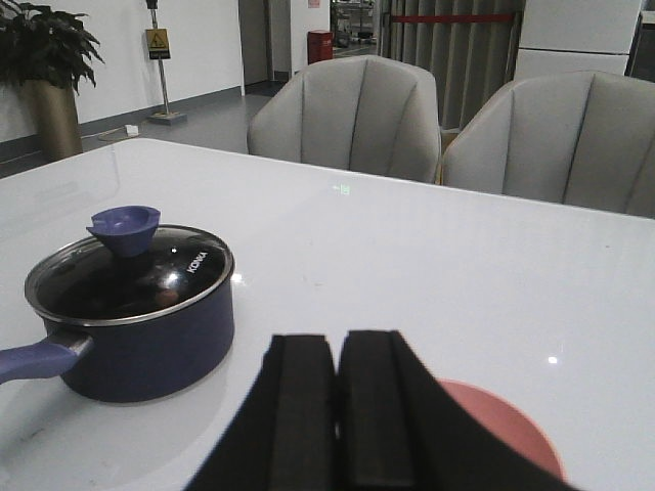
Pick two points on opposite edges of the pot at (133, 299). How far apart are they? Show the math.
True size ~ 16.6 cm
Opposite edges: (106, 400), (141, 207)
Size in pixels = sqrt((141 - 106)**2 + (400 - 207)**2) = 196 px
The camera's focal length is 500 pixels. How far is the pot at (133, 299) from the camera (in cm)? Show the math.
Distance from the camera = focal length * true size / size in pixels = 500 * 16.6 / 196 = 42.3 cm
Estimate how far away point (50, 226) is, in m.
0.745
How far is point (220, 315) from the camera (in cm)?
44.5
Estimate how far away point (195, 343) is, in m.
0.425
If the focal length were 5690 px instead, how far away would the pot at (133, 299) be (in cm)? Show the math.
Distance from the camera = focal length * true size / size in pixels = 5690 * 16.6 / 196 = 481.9 cm
